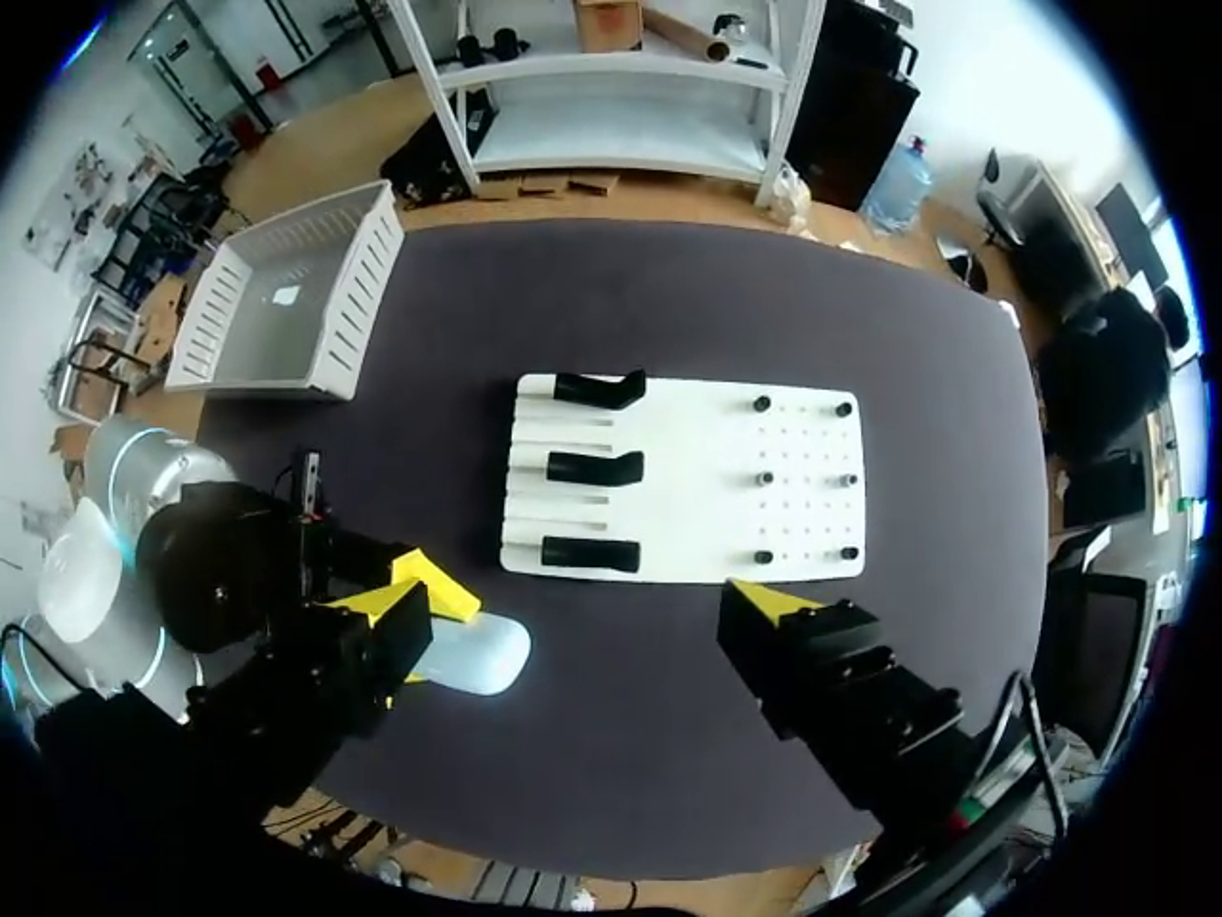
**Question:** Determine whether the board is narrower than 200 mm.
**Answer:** yes

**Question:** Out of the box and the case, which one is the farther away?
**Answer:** the box

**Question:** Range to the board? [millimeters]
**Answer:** ~289 mm

